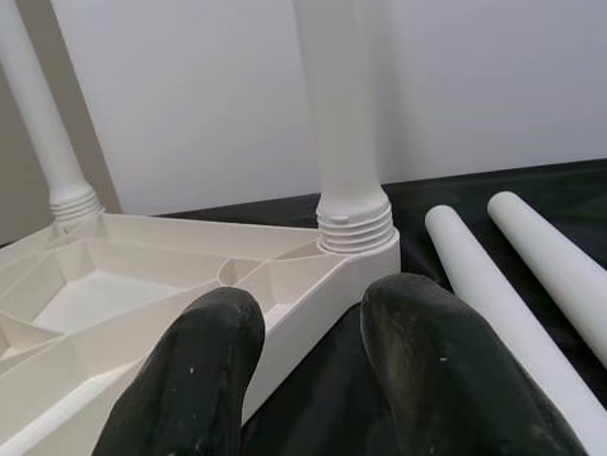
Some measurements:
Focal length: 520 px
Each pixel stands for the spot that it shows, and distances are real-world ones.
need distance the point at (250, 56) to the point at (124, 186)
8.7 inches
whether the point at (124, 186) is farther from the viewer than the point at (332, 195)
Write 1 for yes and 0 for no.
1
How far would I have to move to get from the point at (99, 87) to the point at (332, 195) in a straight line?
15.1 inches
